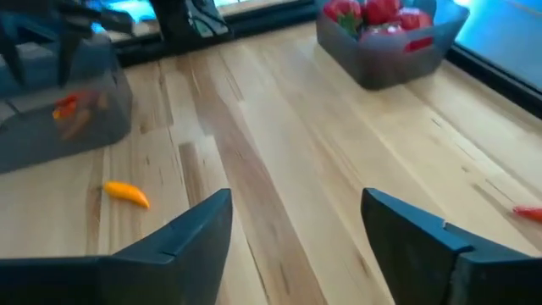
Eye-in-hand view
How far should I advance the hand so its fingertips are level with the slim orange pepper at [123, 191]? 15.3 cm
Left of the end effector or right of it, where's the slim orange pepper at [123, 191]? Left
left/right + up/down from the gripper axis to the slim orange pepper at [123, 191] 16.8 cm to the left, 7.9 cm down
